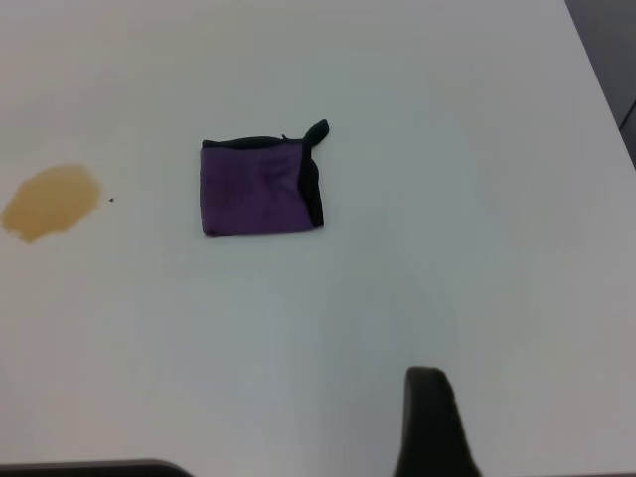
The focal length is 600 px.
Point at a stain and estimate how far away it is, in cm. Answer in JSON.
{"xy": [50, 201], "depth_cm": 58.2}
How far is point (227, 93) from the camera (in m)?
0.655
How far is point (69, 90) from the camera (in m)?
0.663
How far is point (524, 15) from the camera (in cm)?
71.3
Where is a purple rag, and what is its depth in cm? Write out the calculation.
Location: (260, 186)
Edge pixels: (199, 182), (318, 175)
Apparent size = √((318 − 199)² + (182 − 175)²) = 119 px
Physical size ≈ 11.4 cm
Depth = focal length × physical size / apparent size = 600 × 11.4 / 119 = 57.5 cm
